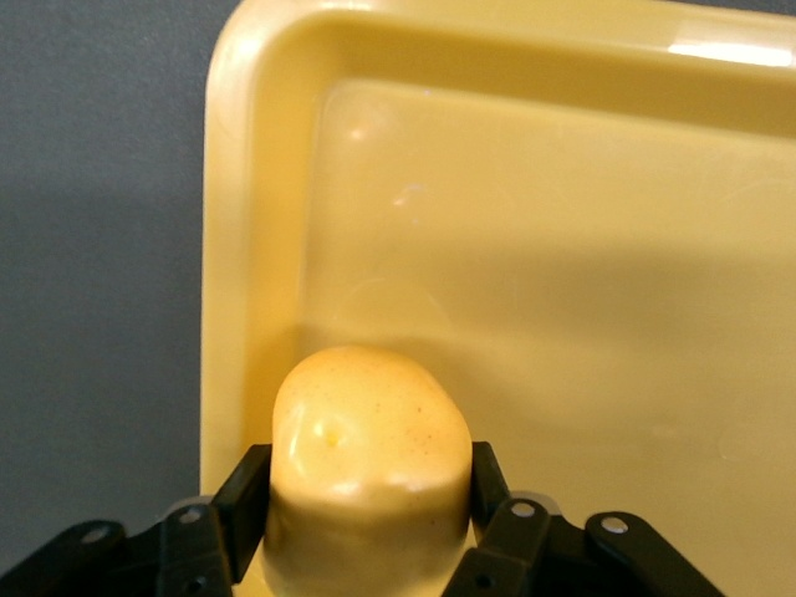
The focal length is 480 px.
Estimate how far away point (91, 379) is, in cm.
19.3
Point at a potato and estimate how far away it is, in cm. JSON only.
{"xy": [371, 463], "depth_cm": 12.3}
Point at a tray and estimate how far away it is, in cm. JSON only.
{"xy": [535, 198], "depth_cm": 16.2}
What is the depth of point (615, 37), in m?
0.13
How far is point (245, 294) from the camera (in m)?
0.15
